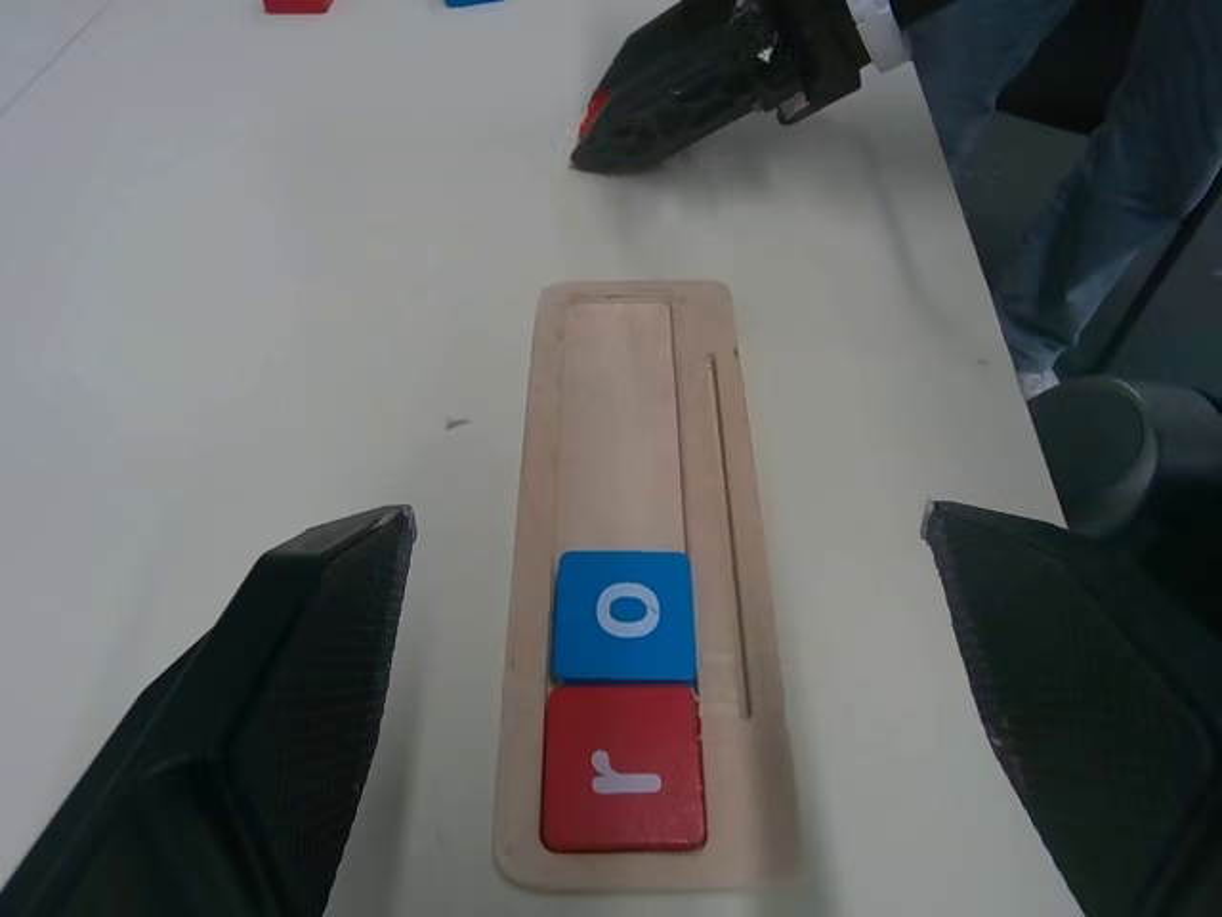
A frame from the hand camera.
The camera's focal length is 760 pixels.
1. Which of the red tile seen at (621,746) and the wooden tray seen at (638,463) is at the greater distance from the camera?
The wooden tray is farther.
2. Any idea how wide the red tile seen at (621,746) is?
It's about 3.1 centimeters across.
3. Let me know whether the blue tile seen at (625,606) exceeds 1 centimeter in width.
Yes.
